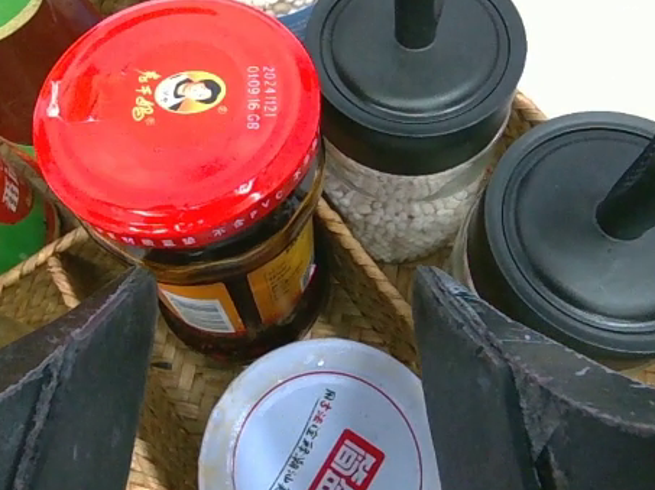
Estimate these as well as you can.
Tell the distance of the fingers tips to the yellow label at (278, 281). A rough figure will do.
approximately 27 millimeters

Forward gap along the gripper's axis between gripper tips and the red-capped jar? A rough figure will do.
approximately 22 millimeters

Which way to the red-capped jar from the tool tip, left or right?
left

